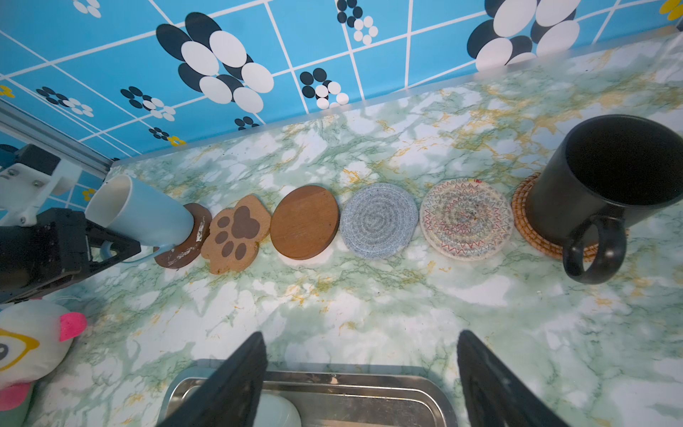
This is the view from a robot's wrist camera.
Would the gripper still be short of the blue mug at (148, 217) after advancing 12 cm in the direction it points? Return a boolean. True
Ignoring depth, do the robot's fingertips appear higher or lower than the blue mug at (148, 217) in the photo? Lower
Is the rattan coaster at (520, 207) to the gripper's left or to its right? right
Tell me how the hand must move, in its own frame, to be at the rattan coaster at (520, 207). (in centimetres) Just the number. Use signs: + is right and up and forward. (19.7, -3.9, 19.7)
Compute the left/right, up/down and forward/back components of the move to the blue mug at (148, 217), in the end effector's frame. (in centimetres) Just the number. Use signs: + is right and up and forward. (-29.4, -7.3, 23.0)
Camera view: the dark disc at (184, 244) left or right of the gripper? left
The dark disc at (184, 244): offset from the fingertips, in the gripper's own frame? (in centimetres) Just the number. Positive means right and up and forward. (-28.9, -14.1, 27.0)
